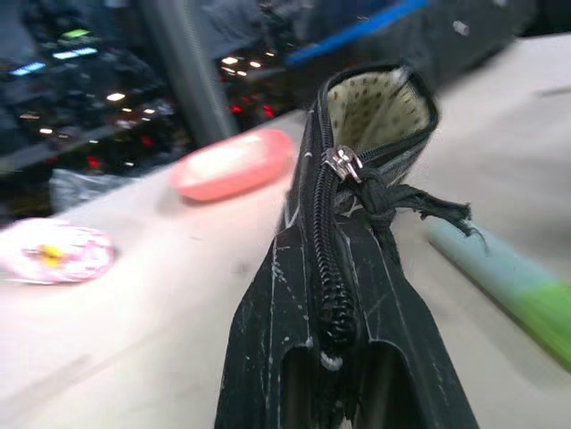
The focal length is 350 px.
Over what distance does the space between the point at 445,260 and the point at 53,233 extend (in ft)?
1.059

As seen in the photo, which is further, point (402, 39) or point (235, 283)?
point (402, 39)

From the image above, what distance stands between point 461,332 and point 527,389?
3.3 cm

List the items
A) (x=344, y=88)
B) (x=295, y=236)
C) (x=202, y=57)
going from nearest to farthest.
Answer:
1. (x=295, y=236)
2. (x=344, y=88)
3. (x=202, y=57)

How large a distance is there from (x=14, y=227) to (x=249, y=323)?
1.319 feet

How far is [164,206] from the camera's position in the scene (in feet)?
1.477

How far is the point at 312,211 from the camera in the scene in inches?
3.22

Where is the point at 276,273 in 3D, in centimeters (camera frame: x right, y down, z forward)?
(-0.2, 1.1, 6.8)

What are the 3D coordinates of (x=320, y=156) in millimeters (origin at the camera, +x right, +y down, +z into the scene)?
(10, -17, 102)

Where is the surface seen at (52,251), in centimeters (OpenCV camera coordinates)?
(-20.8, 3.2, 31.2)

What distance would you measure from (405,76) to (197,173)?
34.4cm

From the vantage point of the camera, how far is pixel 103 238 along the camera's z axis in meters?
0.329

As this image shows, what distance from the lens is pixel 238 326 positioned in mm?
63

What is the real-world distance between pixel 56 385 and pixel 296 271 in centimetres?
21.6

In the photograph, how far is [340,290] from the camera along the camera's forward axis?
64 mm

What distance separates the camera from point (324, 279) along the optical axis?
0.066 m

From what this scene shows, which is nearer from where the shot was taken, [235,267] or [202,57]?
[235,267]

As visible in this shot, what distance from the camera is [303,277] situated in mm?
67

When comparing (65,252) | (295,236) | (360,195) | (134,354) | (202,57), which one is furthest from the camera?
(202,57)

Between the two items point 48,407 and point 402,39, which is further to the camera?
point 402,39

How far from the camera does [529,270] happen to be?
0.168 metres

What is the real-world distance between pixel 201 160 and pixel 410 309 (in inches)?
17.89

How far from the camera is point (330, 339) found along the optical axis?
2.36 inches
